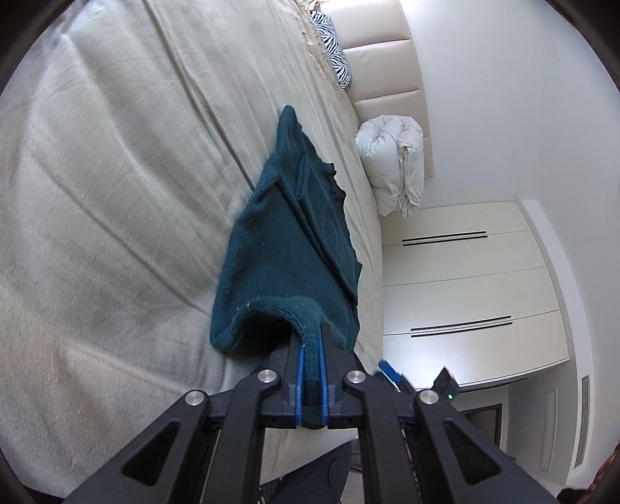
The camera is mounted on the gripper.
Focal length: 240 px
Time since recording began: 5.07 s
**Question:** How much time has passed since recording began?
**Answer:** 5.07 s

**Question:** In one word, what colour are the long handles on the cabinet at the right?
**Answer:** Black

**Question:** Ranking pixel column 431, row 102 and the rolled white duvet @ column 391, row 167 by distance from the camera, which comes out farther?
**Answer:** Pixel column 431, row 102, by depth.

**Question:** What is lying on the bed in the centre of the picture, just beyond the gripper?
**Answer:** It is a piece of dark teal fabric, such as a garment or towel.

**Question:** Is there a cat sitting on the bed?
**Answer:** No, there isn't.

